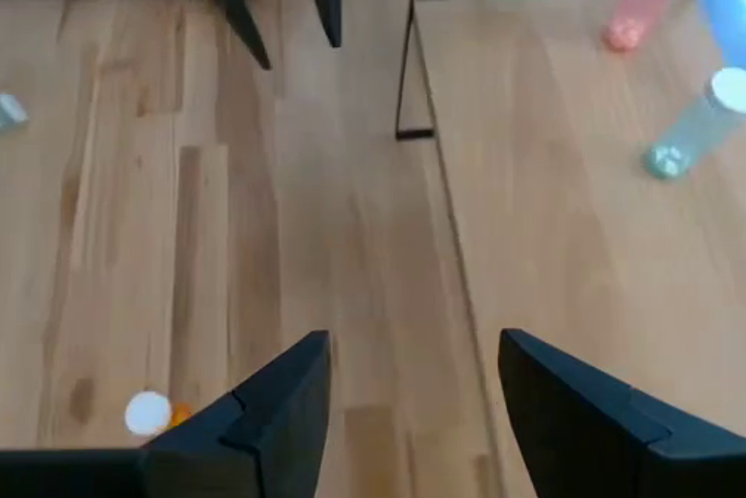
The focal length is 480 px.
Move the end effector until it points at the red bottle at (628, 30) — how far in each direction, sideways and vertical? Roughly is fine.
15 centimeters right, then 9 centimeters up.

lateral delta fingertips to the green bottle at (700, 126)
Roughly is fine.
15 centimeters right.

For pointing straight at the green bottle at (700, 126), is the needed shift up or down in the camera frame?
Up.

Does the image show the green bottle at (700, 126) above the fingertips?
Yes.

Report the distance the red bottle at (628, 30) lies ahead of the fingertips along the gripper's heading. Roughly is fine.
23 centimeters.

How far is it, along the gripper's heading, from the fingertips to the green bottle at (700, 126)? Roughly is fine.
15 centimeters.

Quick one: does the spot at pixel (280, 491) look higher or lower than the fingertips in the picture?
Lower.

